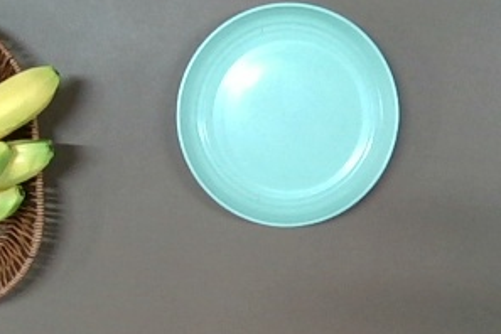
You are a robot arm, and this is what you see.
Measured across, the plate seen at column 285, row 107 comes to 19.8 cm.
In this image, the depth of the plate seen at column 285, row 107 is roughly 60.3 cm.
